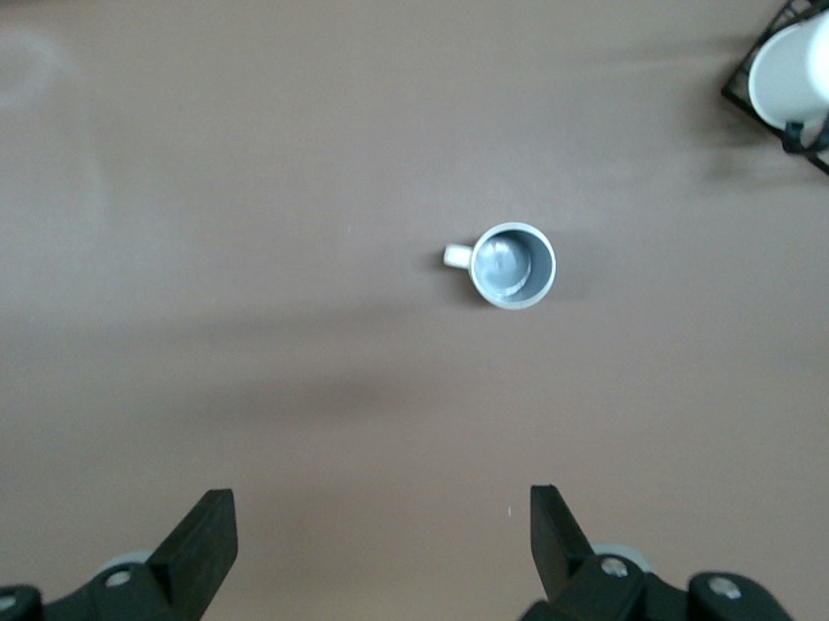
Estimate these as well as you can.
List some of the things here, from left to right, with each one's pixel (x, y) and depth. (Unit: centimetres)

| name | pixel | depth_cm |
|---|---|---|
| white cup | [512, 265] | 57.2 |
| white cup | [789, 74] | 45.0 |

